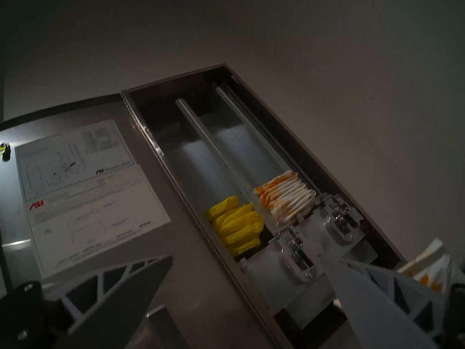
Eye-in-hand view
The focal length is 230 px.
Not the length, the width: how wide is the white paper instruction sheet at pixel x=92, y=212? -> roughly 20.2 cm
Camera distance of the white paper instruction sheet at pixel x=92, y=212? -> roughly 35.4 cm
